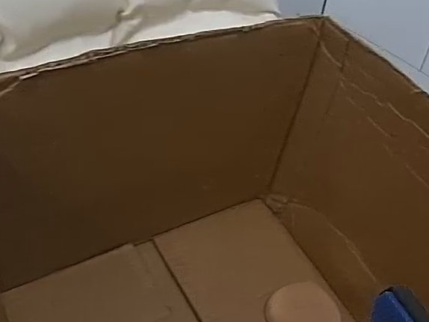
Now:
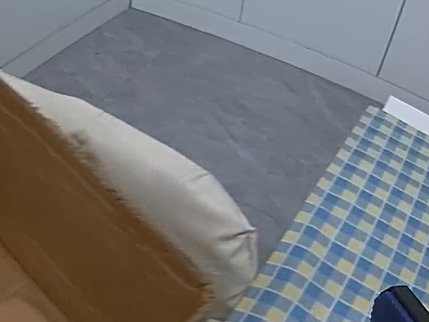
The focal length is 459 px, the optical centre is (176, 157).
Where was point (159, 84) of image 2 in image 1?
hidden
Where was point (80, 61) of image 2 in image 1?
hidden
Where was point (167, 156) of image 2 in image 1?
out of view
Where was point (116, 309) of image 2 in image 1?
out of view
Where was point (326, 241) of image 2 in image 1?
out of view
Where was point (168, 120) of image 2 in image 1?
hidden
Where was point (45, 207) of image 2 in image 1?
[398, 203]
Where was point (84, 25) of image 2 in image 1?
hidden
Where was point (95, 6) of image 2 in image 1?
hidden
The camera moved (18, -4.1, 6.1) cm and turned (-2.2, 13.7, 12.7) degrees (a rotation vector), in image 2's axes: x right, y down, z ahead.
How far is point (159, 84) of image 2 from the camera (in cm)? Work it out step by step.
In image 1: hidden, so can't triangulate
Depth by eye ≈ 130.7 cm
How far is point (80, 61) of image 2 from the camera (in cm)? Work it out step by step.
In image 1: hidden, so can't triangulate
Depth by eye ≈ 136.5 cm
